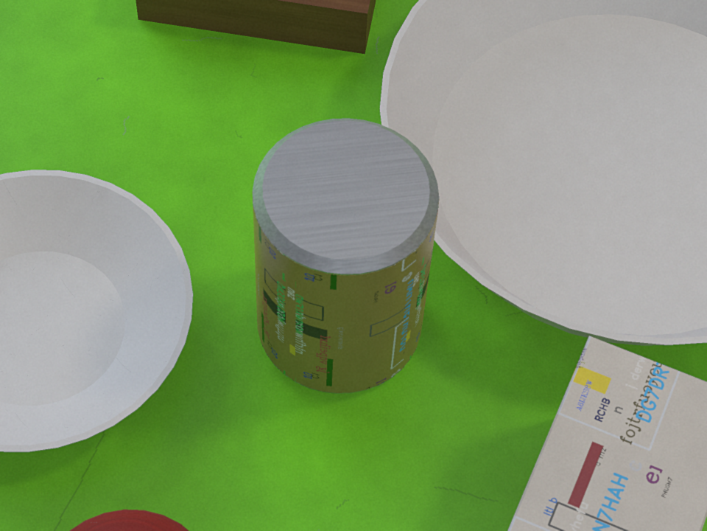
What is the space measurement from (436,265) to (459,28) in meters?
0.125

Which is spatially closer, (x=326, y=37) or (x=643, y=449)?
(x=643, y=449)

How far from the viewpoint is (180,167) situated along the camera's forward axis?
781 millimetres

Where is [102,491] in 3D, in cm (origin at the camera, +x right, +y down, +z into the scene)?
(-10.6, 9.6, 69.4)

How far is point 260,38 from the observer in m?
0.823

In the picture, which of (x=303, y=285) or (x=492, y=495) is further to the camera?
(x=492, y=495)

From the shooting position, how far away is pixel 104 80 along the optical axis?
0.806 meters

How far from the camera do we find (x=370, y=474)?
702mm

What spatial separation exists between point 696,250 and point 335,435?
0.631 ft

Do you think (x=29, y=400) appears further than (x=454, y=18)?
No

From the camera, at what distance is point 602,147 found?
2.590ft

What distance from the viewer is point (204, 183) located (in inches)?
30.56

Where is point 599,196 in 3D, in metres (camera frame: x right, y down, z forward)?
(0.117, -0.033, 0.775)

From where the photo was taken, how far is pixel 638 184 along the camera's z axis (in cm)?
77.9

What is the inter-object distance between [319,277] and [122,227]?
0.143 metres

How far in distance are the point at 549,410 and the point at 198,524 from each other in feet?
0.528

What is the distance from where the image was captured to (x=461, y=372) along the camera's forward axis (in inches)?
28.68

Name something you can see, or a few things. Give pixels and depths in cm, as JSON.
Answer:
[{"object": "can", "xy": [342, 253], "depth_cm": 62.9}]
